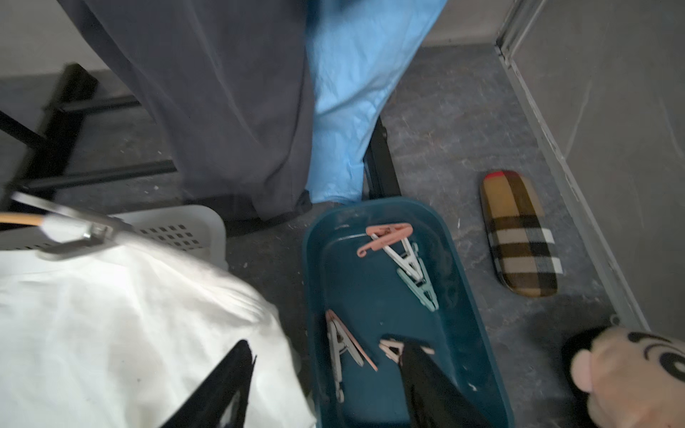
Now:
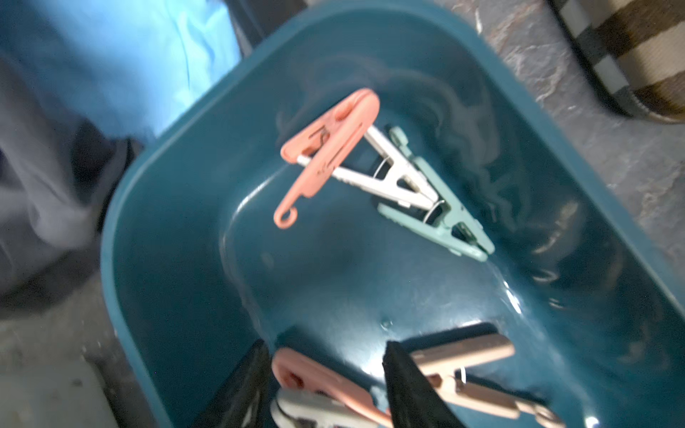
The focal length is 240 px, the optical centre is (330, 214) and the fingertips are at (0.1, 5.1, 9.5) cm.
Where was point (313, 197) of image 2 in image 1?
[374, 251]
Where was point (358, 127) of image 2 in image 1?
[401, 235]
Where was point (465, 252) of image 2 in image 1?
[426, 304]
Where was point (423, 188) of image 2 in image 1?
[418, 270]
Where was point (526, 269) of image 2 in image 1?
[449, 322]
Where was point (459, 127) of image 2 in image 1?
[439, 255]
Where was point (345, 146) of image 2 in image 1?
[394, 239]
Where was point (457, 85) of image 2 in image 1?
[442, 240]
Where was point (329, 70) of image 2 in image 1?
[399, 212]
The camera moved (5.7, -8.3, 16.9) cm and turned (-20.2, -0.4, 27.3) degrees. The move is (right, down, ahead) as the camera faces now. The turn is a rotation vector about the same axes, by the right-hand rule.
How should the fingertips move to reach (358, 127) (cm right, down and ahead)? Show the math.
In image 1: (401, 235)
Lens distortion: small
Corrected for the turn = (401, 235) rotated by (20.2, 0.4, -27.3) degrees = (388, 114)
Parallax in x = 388 - 358 = 30 px
Pixels from centre = 388 - 330 = 58 px
Depth = (focal length × move right - pixels from centre × move ahead) / parallax = (240 × 5.7 - 58 × 16.9) / 30 = (1368 - 980.2) / 30 = 387.8 / 30 = 12.9 cm
Right of the camera ≈ 1.5 cm
Down from the camera ≈ -4.4 cm
From the fingertips = (right, down, depth) - fingertips = (1.5, -4.4, 12.9) - (0.1, 5.1, 9.5) = (1.4, -9.5, 3.4) cm
Is that point where the fingertips would close? no
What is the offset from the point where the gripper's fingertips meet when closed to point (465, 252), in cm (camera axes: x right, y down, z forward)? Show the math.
In image 1: (426, 304)
Lens distortion: small, but non-square pixels can throw off triangulation
Estimated depth ≈ 12.4 cm
Right of the camera ≈ 7.0 cm
Down from the camera ≈ 1.8 cm
From the fingertips = (right, down, depth) - fingertips = (7.0, 1.8, 12.4) - (0.1, 5.1, 9.5) = (6.9, -3.3, 2.9) cm
Is that point where the fingertips would close? no
